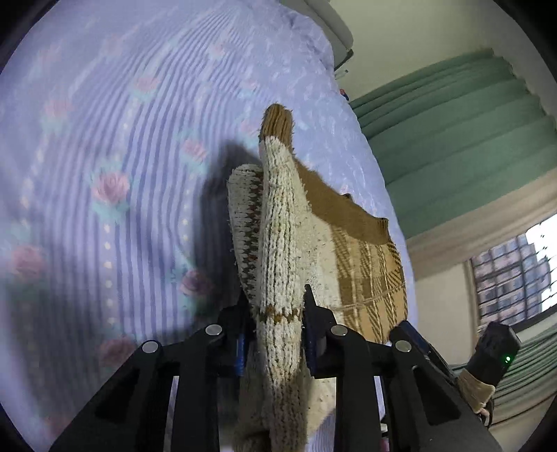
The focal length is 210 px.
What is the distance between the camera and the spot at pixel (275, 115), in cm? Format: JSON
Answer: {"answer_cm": 13.3}
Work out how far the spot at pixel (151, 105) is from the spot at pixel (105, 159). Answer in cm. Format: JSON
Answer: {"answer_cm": 5.6}
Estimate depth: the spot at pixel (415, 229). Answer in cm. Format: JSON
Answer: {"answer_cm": 134.1}
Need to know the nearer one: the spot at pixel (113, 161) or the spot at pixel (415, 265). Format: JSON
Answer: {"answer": "spot at pixel (113, 161)"}
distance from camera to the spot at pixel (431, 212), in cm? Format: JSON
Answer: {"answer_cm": 125.1}
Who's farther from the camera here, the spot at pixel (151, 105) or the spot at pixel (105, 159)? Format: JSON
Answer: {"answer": "spot at pixel (151, 105)"}
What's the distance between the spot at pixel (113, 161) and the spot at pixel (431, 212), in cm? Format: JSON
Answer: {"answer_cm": 168.3}
